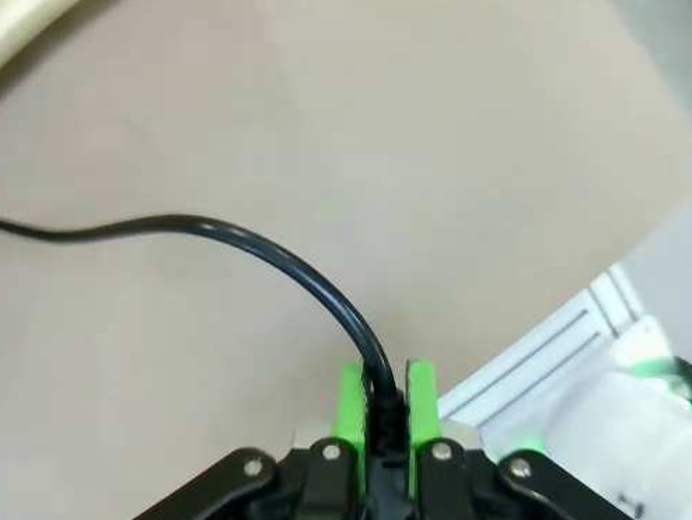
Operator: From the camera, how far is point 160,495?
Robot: 34.6 cm.
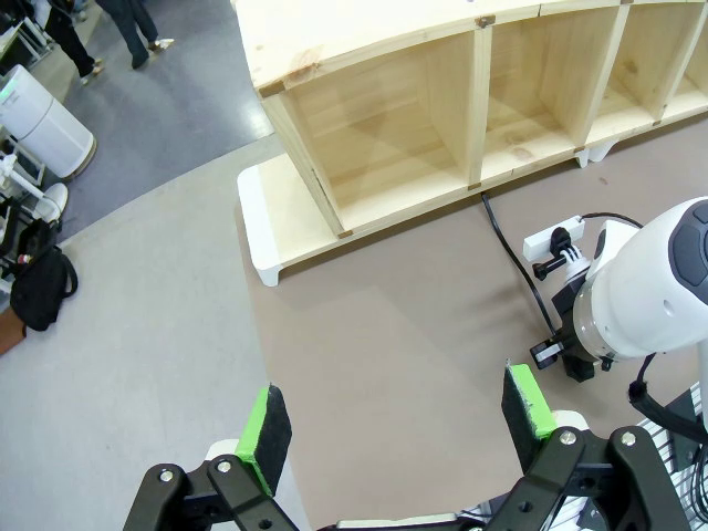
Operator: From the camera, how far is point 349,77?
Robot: 52.0 cm.
